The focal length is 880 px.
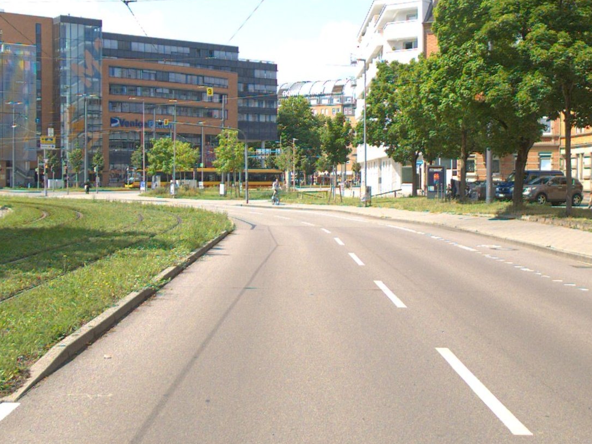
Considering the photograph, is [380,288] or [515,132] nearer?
[380,288]

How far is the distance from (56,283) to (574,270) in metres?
9.63

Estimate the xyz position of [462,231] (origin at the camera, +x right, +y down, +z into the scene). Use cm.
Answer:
(559, 31, 2946)

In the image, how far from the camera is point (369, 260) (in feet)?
57.5

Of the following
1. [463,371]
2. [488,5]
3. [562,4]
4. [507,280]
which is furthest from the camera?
[562,4]

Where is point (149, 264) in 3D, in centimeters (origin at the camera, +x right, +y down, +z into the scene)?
(-228, 62, 1383)

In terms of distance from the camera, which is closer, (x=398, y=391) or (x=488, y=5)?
(x=398, y=391)

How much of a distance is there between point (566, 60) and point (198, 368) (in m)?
27.6

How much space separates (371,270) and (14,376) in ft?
32.1

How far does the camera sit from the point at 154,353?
7.77 metres

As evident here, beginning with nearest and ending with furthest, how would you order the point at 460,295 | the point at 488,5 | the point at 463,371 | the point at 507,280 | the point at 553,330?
the point at 463,371 → the point at 553,330 → the point at 460,295 → the point at 507,280 → the point at 488,5

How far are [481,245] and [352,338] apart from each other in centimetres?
1458

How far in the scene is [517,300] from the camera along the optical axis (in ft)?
38.9

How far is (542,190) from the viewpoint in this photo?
4816cm

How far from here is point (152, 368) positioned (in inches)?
283

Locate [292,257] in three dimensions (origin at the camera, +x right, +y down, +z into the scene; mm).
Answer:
(-68, 682, 18041)

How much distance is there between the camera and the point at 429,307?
1104 centimetres

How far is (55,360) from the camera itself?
705cm

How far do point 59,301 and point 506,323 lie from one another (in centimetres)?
497

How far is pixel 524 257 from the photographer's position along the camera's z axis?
19.2m

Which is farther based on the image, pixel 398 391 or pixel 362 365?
pixel 362 365

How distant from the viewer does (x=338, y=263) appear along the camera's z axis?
17.0 metres

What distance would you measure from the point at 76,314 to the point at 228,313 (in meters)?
1.84
